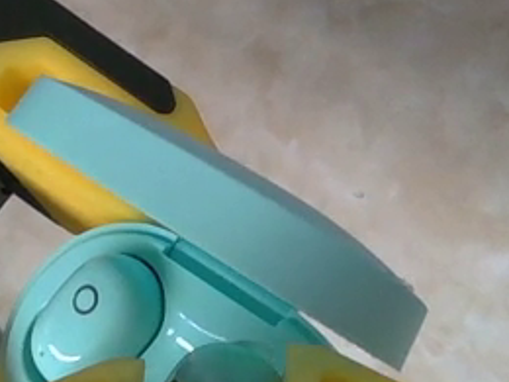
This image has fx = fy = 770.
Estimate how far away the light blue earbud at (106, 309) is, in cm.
11.2
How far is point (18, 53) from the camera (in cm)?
13.2
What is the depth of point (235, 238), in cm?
7.8
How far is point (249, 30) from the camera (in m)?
0.426
